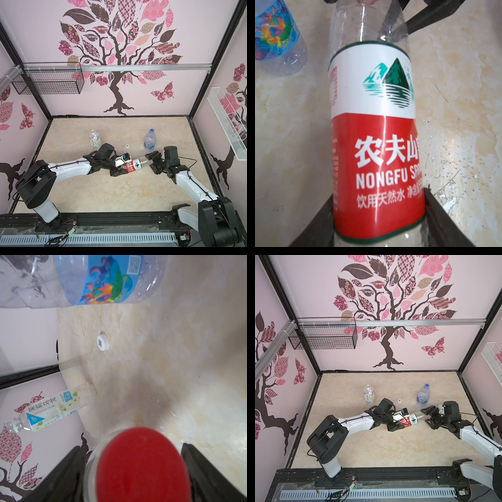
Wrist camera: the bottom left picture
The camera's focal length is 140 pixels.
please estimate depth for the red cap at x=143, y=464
Approximately 6.0 cm.
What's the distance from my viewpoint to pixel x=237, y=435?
Approximately 12.3 cm.
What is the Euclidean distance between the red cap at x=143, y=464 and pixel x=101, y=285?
Approximately 11.6 cm.
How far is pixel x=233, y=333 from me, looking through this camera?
Approximately 10.2 cm.
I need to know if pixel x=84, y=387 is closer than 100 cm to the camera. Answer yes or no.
Yes.
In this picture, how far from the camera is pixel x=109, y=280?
Approximately 10.7 cm.
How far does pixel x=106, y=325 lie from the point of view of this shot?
Approximately 25.5 cm.
